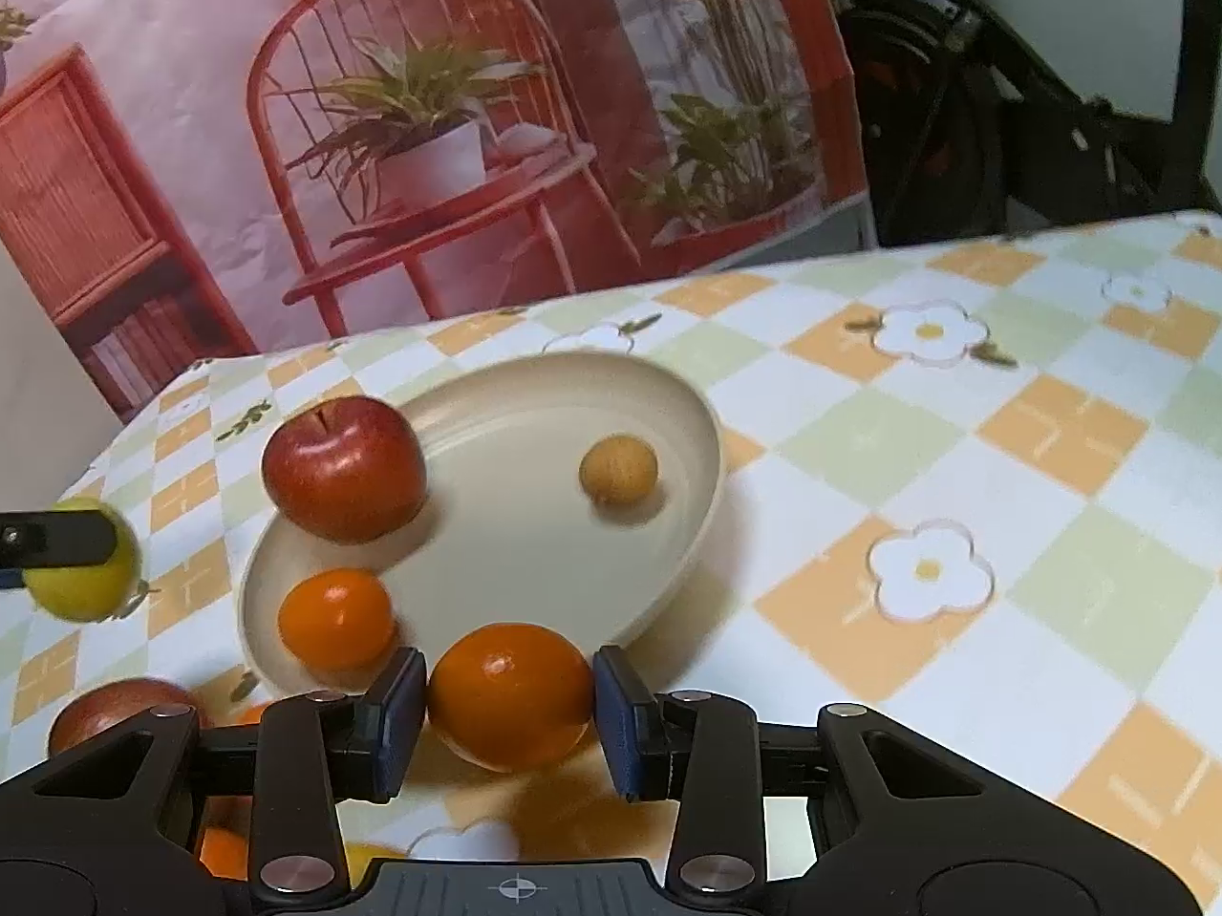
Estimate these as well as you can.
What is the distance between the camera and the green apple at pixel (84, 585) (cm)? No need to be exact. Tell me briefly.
I'd say 22 cm.
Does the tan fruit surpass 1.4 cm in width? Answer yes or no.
Yes
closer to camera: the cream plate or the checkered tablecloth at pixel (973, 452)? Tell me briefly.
That's the checkered tablecloth.
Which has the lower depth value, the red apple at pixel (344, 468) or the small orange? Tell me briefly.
That would be the small orange.
